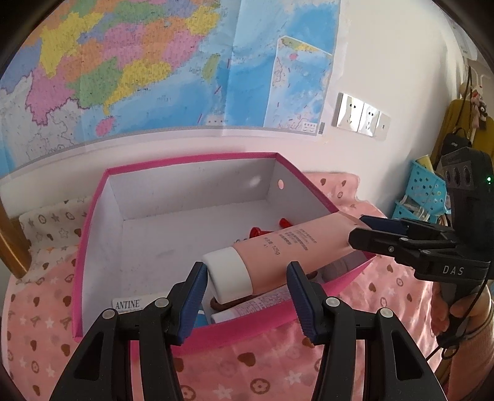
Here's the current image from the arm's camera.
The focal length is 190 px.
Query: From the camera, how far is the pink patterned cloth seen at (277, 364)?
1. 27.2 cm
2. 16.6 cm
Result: 2. 16.6 cm
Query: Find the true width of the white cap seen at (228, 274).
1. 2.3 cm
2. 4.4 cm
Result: 1. 2.3 cm
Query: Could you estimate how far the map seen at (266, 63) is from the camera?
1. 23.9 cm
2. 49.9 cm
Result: 1. 23.9 cm
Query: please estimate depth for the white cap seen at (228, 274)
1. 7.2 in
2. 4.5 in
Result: 2. 4.5 in
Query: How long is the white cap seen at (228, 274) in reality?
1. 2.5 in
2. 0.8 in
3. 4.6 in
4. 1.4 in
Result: 4. 1.4 in
